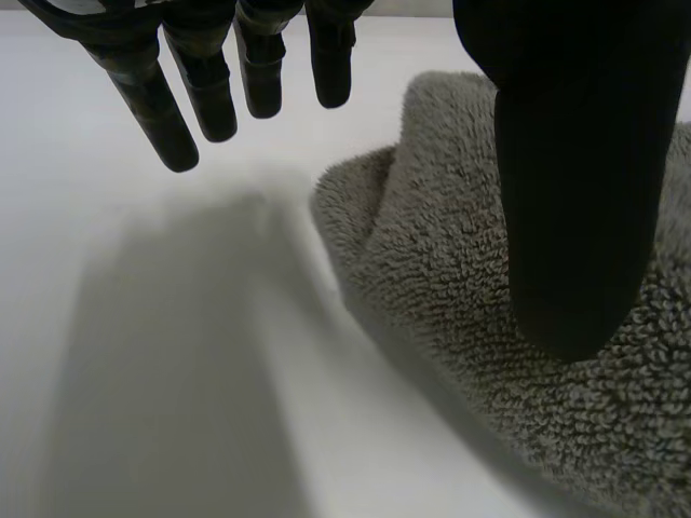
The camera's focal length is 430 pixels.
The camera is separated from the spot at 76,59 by 343 millimetres.
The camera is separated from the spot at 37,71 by 322 millimetres.
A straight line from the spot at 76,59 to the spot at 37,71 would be 33 millimetres long.
